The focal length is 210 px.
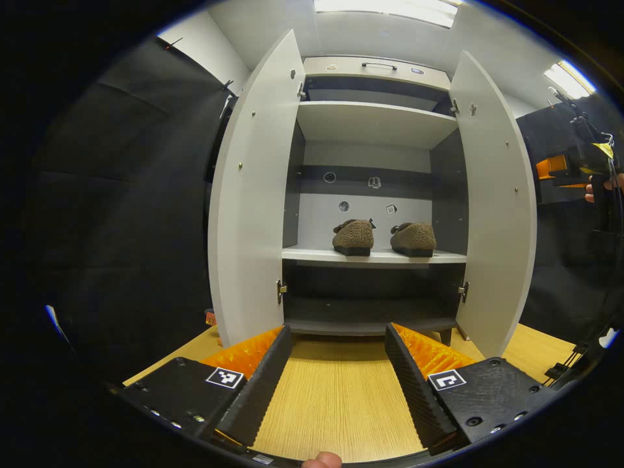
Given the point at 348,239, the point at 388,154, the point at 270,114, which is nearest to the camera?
the point at 270,114

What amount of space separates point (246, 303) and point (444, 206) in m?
0.646

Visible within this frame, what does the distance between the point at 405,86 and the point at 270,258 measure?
0.716m

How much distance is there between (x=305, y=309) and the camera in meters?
0.549

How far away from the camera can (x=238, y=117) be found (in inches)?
8.67

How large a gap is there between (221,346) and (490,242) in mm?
782

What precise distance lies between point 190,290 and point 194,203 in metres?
0.453

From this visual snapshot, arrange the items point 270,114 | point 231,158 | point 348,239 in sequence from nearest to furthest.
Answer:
point 231,158
point 270,114
point 348,239

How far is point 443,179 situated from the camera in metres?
0.574

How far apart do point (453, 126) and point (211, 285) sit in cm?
72.7

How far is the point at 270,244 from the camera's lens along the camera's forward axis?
0.412 m

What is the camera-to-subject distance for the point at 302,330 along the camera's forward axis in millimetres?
433

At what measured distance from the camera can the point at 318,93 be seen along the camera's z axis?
613 millimetres

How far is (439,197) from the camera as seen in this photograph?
614mm

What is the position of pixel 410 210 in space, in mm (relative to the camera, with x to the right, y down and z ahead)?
(368, -104, 715)

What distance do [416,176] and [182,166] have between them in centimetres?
102.6

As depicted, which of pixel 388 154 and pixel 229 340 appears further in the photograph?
pixel 388 154

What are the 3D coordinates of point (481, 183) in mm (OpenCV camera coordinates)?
(378, -135, 341)

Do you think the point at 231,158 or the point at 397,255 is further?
the point at 397,255

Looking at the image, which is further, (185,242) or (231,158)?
(185,242)

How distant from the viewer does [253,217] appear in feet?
1.055

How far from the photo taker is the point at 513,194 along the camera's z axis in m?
0.236

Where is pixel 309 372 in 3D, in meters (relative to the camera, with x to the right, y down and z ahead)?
(-0.022, 0.364, 0.382)
